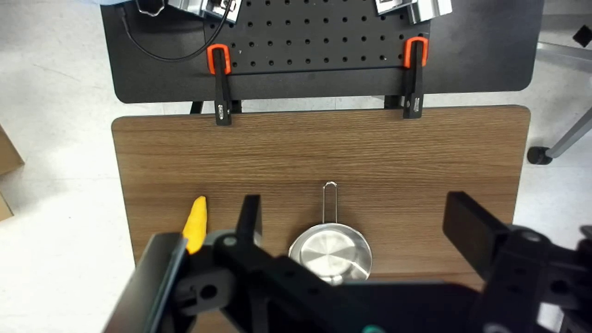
Seen from the camera, pixel (x=358, y=223) lies at a depth of 55.1 centimetres.
The estimated depth of pixel (x=272, y=282) from the camera is 8.8 centimetres.
Relative to the camera, pixel (x=396, y=75) sits at a depth of 47.1 centimetres.
Relative to the camera, pixel (x=48, y=260) sits at a depth of 139.3 centimetres.
Pixel (x=78, y=229) has a depth from the camera of 134.7 centimetres.
Of pixel (x=474, y=221) and pixel (x=323, y=120), the more remote from the camera is pixel (x=323, y=120).
Taking depth into account, pixel (x=272, y=282) and pixel (x=48, y=260) are 168.8 centimetres apart.
The Euclidean distance from pixel (x=323, y=120) to pixel (x=358, y=223) measures 18.0 centimetres.
